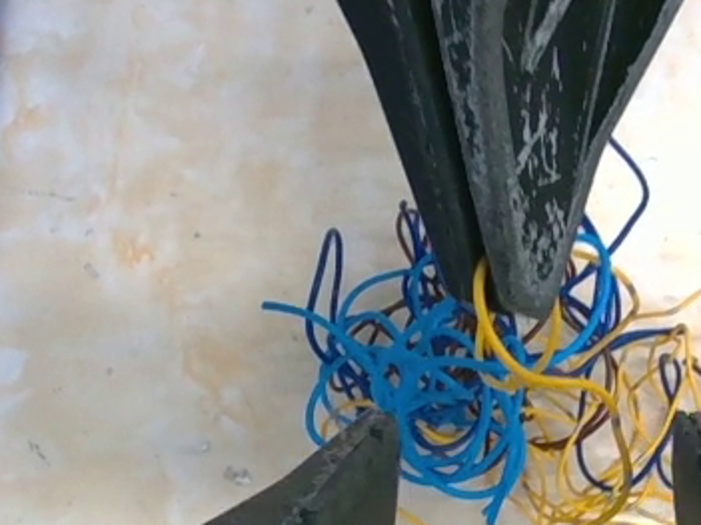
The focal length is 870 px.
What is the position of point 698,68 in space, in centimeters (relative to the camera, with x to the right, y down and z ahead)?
(12.6, -7.1, 30.2)

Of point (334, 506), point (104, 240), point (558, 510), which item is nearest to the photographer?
point (334, 506)

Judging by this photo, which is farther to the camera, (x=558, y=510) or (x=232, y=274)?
(x=232, y=274)

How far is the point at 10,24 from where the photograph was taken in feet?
1.115

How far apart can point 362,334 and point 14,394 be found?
115 mm

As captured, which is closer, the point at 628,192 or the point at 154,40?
the point at 628,192

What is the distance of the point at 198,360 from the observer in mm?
301

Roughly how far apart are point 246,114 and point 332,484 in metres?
0.229

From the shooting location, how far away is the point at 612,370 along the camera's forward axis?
0.276m

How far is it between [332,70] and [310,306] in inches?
3.40

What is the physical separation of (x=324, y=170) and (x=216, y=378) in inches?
3.13

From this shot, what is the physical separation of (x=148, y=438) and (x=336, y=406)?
2.47 inches

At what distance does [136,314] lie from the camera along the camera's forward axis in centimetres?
30.8

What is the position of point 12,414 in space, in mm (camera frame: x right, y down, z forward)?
(-107, 50, 306)

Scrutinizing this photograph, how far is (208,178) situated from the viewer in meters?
0.316

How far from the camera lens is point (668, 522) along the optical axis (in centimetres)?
26.6

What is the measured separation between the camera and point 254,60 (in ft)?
1.064

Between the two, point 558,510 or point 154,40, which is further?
point 154,40

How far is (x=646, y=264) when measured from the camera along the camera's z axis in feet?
0.943

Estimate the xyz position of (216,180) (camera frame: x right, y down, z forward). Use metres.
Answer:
(-0.044, -0.028, 0.316)

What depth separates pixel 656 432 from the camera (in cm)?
27.3

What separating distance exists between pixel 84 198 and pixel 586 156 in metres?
0.227

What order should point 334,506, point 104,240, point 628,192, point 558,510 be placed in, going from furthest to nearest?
1. point 104,240
2. point 628,192
3. point 558,510
4. point 334,506
